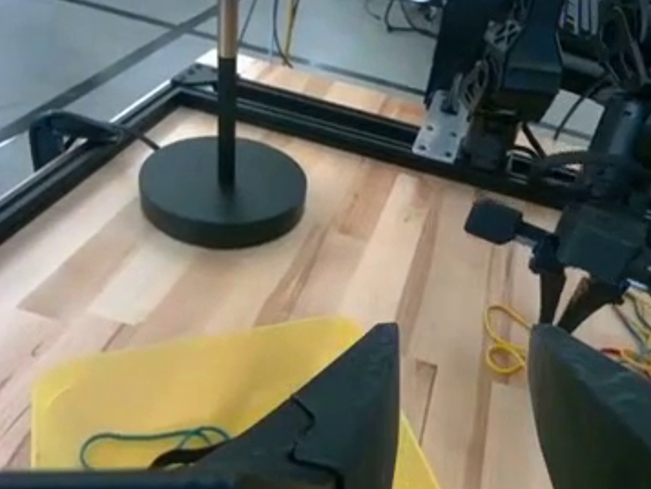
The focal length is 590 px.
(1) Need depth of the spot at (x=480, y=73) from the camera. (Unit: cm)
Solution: 59.2
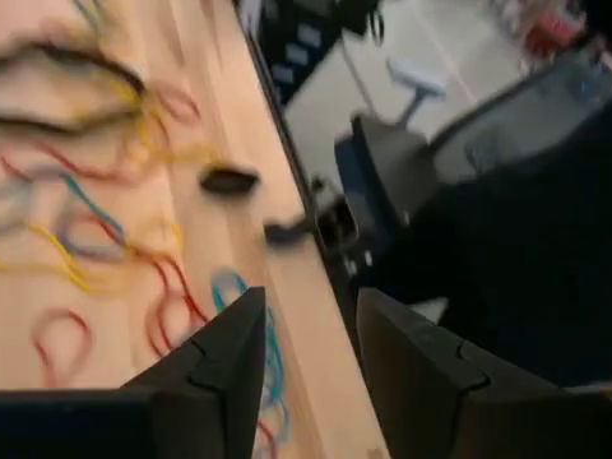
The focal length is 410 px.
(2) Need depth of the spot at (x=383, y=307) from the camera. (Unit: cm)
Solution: 9.2
